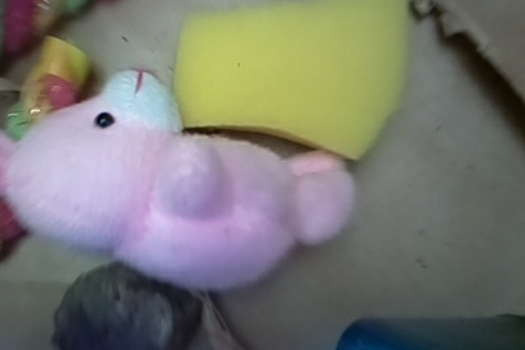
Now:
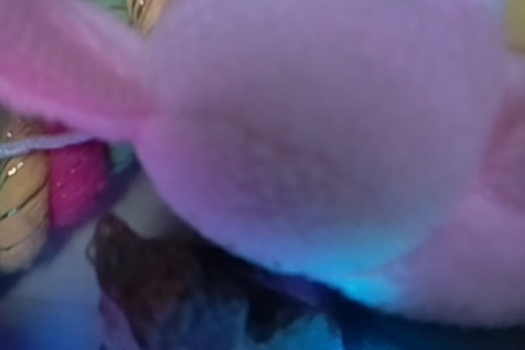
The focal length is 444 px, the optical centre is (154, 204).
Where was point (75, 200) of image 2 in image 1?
[11, 222]
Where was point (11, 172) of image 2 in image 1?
out of view
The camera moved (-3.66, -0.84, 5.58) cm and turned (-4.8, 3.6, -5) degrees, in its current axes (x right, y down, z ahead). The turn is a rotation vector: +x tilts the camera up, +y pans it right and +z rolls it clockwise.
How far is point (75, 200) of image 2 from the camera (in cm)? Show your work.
Same point in image 1: (11, 222)
Lens distortion: small
Corrected for the turn = (11, 222) rotated by (4.8, -3.6, 5) degrees = (-20, 171)
Parallax in x = -20 - 75 = -95 px
Pixels from centre = -20 - 154 = -174 px
Depth = (focal length · move right - pixels from centre · move ahead) / parallax = (444 · (-3.66) - (-174) · 5.58) / (-95) = (-1625.04 - (-970.92)) / (-95) = -654.12 / (-95) = 6.9 cm
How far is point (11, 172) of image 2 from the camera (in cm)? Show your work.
Same point in image 1: out of view, so can't triangulate
Depth ≈ 6.5 cm
